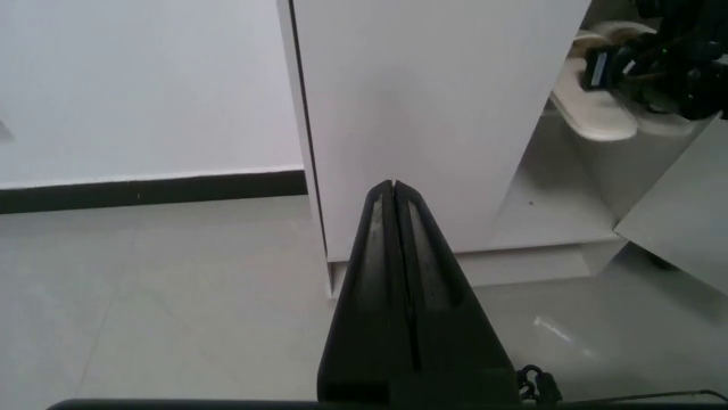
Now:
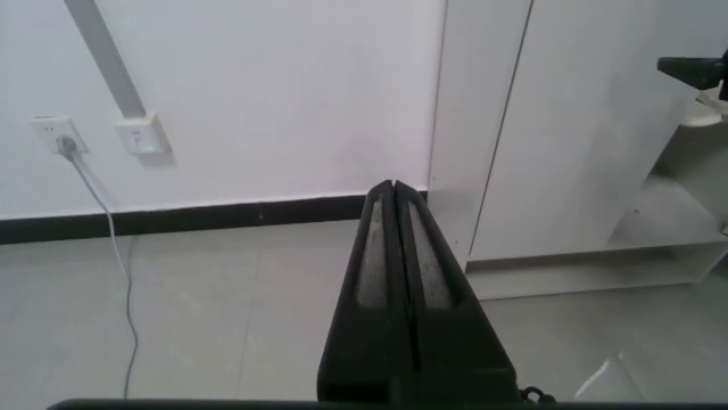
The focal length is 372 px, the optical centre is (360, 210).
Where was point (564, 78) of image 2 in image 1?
[358, 49]
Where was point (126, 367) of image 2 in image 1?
out of view
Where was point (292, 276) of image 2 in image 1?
[159, 263]
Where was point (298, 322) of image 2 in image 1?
[154, 317]
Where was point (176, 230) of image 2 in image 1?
[40, 208]
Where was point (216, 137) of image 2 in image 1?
[49, 106]
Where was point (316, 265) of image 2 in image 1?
[188, 252]
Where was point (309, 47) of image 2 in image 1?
out of view
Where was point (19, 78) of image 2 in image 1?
out of view
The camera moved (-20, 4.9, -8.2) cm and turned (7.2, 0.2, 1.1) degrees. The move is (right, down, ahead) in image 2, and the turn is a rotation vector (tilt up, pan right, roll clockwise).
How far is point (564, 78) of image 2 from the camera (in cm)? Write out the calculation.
Match in image 1: (358, 49)
Lens distortion: small
Without the rotation = (358, 49) rotated by (-7.2, -0.2, -1.1) degrees = (354, 102)
Shift in x = 354 - 564 = -210 px
Pixels from centre = 354 - 360 = -6 px
Depth = (focal length * move right - pixels from centre * move ahead) / shift = (372 * (-20) - (-6) * (-8.2)) / (-210) = (-7440 - 49.2) / (-210) = -7489.2 / (-210) = 35.7 cm
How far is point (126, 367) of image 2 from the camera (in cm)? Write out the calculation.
Match in image 1: out of view, so can't triangulate
Depth by eye ~ 55.3 cm
